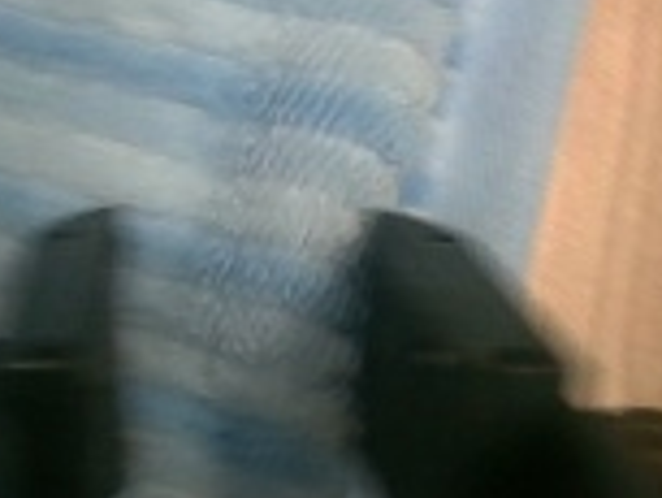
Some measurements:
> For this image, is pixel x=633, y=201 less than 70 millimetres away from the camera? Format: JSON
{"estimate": false}
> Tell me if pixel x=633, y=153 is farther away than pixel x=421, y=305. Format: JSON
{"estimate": true}
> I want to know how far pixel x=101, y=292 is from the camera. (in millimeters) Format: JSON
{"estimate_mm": 86}
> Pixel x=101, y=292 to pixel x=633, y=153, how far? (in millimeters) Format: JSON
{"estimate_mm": 82}
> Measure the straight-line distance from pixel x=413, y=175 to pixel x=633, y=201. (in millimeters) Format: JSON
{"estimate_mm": 32}
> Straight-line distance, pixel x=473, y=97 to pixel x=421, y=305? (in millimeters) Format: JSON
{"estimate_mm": 54}
